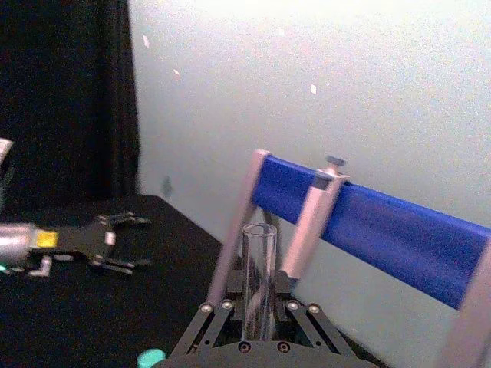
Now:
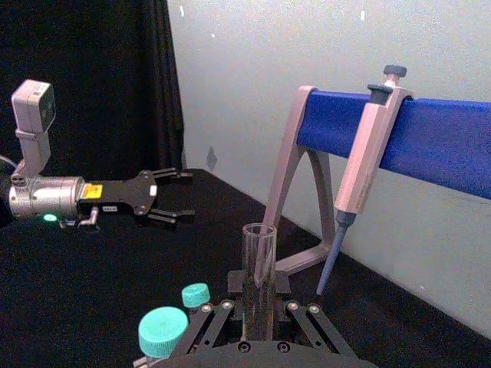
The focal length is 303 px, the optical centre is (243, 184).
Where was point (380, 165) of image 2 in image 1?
[323, 237]
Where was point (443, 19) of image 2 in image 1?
[374, 109]
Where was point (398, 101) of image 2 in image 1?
[338, 187]
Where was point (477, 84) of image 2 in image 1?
[398, 166]
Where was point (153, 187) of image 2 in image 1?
[110, 234]
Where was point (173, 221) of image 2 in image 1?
[130, 272]
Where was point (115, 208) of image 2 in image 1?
[68, 257]
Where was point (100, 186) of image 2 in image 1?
[53, 234]
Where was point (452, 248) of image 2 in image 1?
[378, 297]
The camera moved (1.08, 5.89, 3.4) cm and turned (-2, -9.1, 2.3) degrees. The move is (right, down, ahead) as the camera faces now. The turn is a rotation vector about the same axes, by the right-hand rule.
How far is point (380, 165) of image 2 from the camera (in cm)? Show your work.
Same point in image 1: (323, 237)
Lens distortion: small
With the camera's turn undone = (323, 237) rotated by (2, 9.1, -2.3) degrees = (379, 224)
Shift in y = 224 - 165 = 59 px
Pixels from centre = 224 - 184 = 40 px
Depth = (focal length * move down - pixels from centre * move ahead) / shift = (303 * 5.89 - 40 * 3.4) / 59 = (1784.67 - 136) / 59 = 1648.67 / 59 = 27.9 cm
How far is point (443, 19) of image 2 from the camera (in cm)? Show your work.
Same point in image 1: (374, 109)
Lens distortion: small
With the camera's turn undone = (374, 109) rotated by (2, 9.1, -2.3) degrees = (434, 84)
Shift in y = 84 - 19 = 65 px
Pixels from centre = 84 - 184 = -100 px
Depth = (focal length * move down - pixels from centre * move ahead) / shift = (303 * 5.89 - (-100) * 3.4) / 65 = (1784.67 - (-340)) / 65 = 2124.67 / 65 = 32.7 cm
